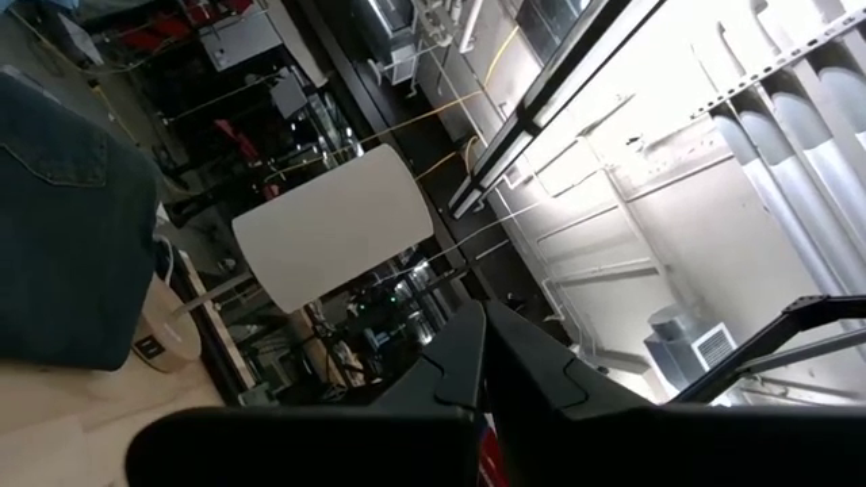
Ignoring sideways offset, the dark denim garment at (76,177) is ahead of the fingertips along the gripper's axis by 29.0cm.
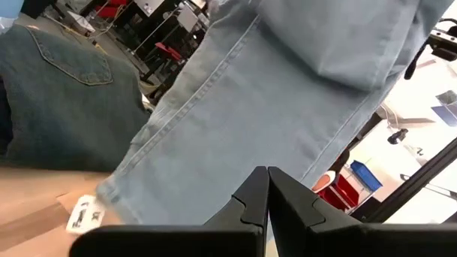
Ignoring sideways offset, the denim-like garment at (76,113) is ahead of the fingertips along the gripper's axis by 24.9cm.
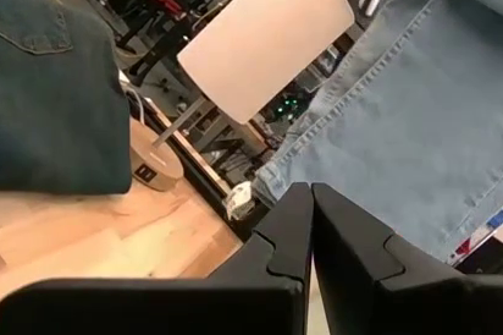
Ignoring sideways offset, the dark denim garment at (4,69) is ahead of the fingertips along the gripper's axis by 26.1cm.
